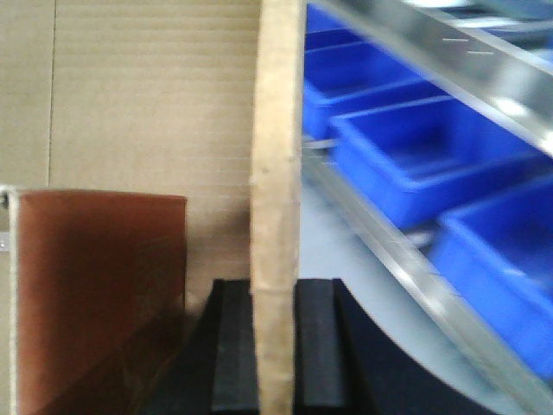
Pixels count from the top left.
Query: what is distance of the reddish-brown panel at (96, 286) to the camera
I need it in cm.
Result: It's roughly 14.2 centimetres from the lens.
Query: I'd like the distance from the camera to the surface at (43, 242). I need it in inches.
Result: 4.5 inches.
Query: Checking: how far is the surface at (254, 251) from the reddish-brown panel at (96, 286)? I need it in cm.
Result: That's roughly 8.5 centimetres.
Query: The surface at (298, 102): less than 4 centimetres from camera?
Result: No.
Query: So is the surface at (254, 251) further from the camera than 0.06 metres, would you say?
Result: Yes.
